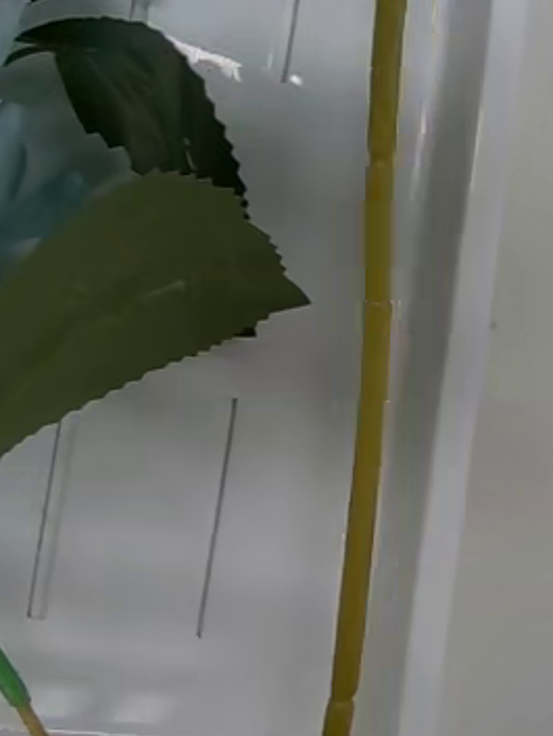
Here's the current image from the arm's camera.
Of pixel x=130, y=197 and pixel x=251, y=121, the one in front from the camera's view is pixel x=130, y=197.
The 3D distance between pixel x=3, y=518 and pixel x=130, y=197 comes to 4.5 in.
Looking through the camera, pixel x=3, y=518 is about 9.5 in away.
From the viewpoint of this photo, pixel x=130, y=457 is 9.9 in away.
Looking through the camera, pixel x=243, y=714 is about 9.9 in away.
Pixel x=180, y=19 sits 10.5 in from the camera.
